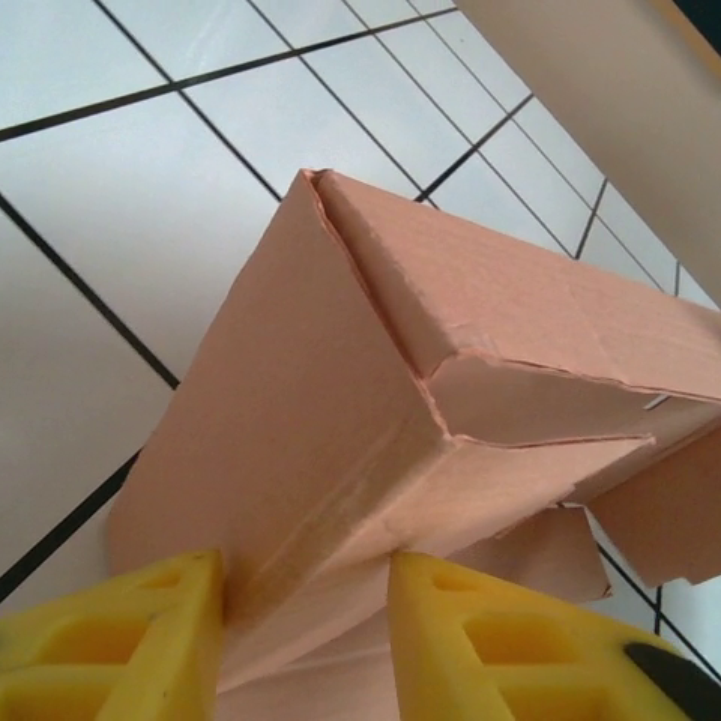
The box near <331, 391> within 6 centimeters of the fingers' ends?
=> Yep.
